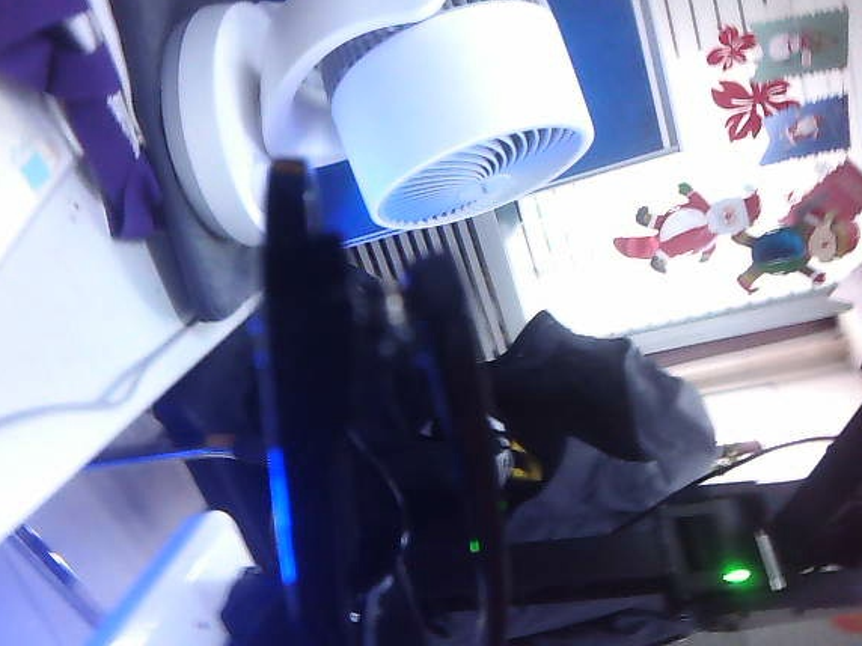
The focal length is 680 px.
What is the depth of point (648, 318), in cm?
208.9
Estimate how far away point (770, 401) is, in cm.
329.9
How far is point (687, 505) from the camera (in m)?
0.48
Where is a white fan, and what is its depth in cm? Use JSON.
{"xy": [415, 67], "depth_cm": 48.2}
